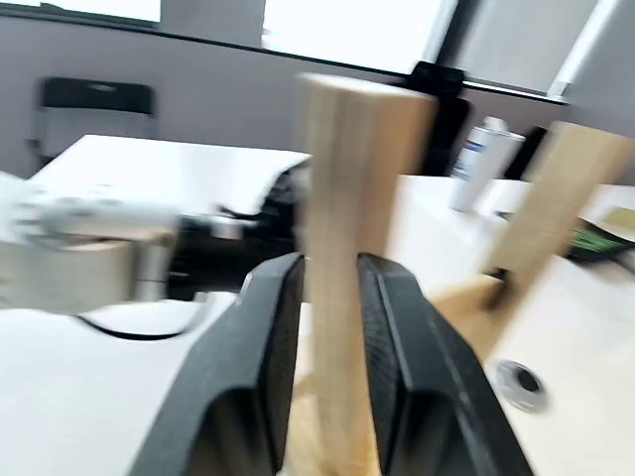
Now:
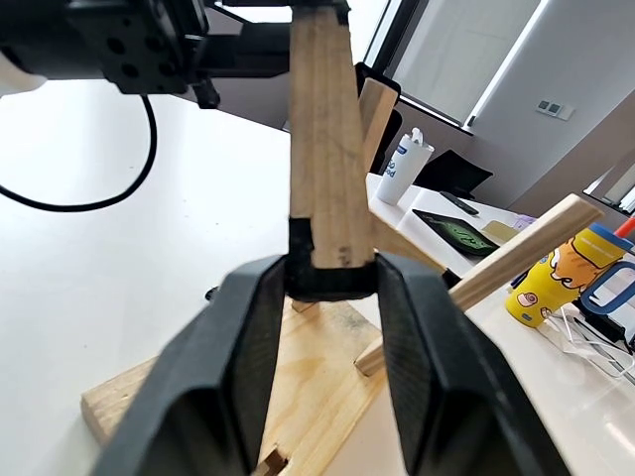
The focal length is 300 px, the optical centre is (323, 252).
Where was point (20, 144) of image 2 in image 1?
hidden
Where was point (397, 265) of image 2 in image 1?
on the gripper
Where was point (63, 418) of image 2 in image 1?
out of view
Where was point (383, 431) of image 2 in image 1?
out of view
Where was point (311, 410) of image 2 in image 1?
out of view
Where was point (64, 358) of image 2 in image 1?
out of view
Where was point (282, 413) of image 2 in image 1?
out of view
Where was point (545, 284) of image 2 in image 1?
out of view
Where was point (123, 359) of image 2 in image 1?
out of view
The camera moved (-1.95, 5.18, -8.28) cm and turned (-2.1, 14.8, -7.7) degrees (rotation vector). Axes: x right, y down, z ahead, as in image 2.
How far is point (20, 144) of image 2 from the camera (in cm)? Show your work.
In image 1: hidden, so can't triangulate
Depth ≈ 35.6 cm
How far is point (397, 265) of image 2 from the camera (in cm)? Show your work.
In image 1: it moves with the camera, so can't triangulate
Depth ≈ 9.0 cm
